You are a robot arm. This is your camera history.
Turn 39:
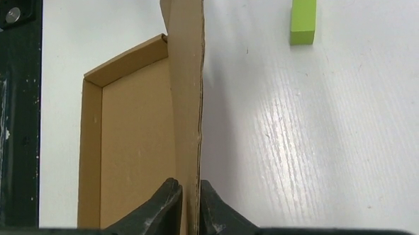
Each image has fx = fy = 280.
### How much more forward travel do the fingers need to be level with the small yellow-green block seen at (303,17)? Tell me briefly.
About 21.7 centimeters.

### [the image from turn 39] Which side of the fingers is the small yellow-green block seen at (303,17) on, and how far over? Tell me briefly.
Approximately 12.2 centimeters to the right.

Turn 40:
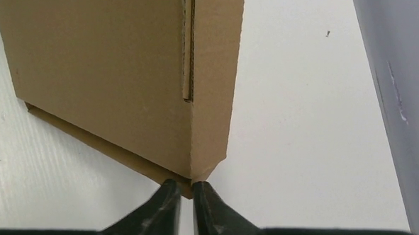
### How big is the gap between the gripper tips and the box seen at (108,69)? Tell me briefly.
Looks like 7.5 centimeters.

